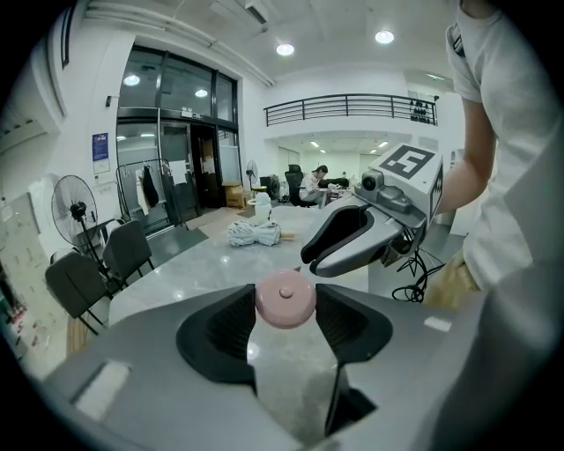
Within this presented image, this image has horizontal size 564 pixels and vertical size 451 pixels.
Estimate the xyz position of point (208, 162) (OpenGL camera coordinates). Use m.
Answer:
(-2.237, 1.762, -3.451)

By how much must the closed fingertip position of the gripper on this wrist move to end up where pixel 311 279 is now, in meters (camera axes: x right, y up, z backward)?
(0.071, -0.111, -0.242)

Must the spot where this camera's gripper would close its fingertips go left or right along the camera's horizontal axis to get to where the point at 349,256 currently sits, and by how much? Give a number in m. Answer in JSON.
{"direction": "right", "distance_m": 0.054}

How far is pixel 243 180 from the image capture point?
4.331 metres

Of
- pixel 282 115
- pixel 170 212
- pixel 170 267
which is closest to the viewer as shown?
pixel 170 267

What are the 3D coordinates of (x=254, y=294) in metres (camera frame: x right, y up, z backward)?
(-0.022, -0.055, -0.091)

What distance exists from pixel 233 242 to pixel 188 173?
3352mm

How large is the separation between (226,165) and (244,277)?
167.52 inches

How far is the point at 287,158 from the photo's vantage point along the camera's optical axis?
6.316 meters

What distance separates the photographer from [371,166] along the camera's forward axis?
0.151 m

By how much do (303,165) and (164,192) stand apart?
6.225 m

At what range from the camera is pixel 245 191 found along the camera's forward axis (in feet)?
12.936

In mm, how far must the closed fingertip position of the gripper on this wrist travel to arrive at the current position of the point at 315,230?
71

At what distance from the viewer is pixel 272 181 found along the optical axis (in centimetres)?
455.9

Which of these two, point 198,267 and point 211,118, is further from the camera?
point 211,118

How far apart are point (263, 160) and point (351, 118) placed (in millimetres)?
3412

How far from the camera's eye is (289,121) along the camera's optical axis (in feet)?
13.522

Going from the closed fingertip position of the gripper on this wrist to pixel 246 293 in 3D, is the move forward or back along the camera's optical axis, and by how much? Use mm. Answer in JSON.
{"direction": "back", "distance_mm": 30}

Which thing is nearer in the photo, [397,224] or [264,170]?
[397,224]

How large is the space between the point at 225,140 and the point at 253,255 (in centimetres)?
445.3

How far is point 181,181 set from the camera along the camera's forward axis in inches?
102.81

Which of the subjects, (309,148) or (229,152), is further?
(309,148)

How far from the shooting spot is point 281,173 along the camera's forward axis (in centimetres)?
605.2

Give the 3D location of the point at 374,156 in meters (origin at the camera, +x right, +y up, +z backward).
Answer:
(4.238, 3.066, -5.147)

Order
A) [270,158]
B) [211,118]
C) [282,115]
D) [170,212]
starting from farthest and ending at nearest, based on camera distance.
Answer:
[270,158] > [282,115] > [211,118] > [170,212]

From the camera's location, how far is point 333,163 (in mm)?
6057

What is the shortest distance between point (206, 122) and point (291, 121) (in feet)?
9.315
